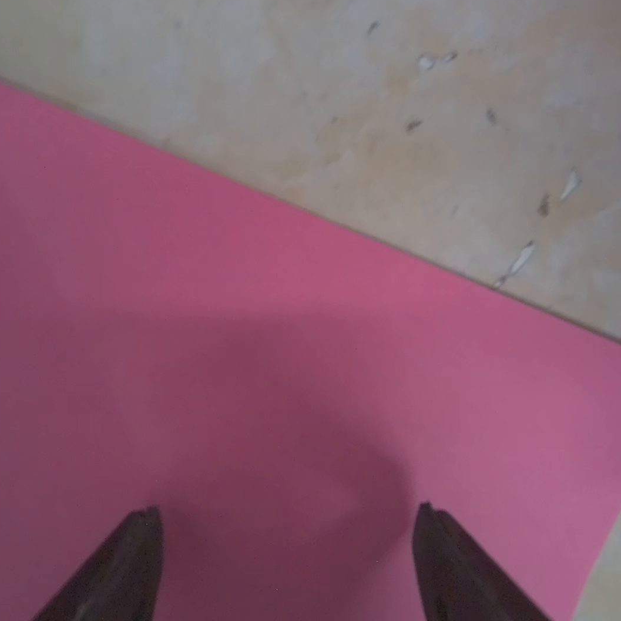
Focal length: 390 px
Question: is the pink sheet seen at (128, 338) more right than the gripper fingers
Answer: No

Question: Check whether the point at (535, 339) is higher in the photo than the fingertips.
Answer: Yes

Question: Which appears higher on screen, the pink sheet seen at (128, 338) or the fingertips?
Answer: The pink sheet seen at (128, 338)

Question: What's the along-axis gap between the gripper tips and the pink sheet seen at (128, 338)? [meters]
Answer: 0.013 meters

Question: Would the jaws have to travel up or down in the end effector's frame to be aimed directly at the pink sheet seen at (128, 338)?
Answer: Up

